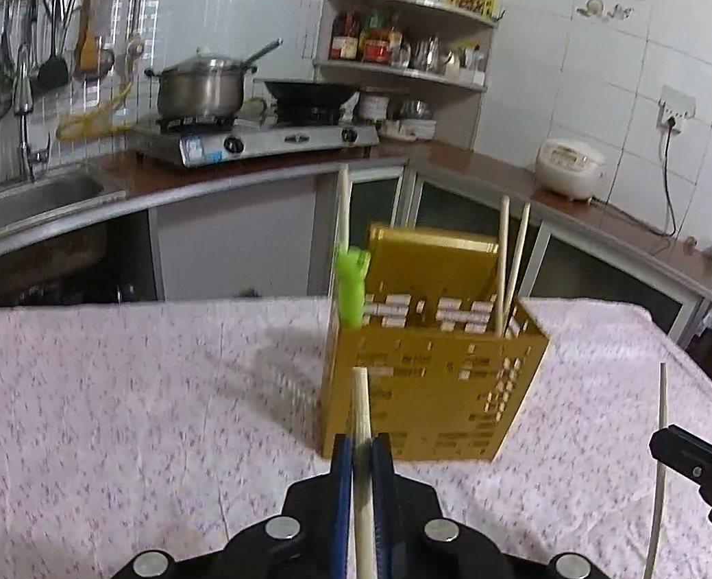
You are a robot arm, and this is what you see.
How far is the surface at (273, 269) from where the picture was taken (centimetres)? 130.4 centimetres.
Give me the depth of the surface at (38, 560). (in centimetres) 18.3 centimetres.
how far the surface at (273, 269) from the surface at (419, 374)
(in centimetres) 107.1 centimetres.
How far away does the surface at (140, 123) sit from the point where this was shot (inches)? 47.1 inches.
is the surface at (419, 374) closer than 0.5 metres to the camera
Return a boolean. True
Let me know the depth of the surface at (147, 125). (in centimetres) 112.9 centimetres.
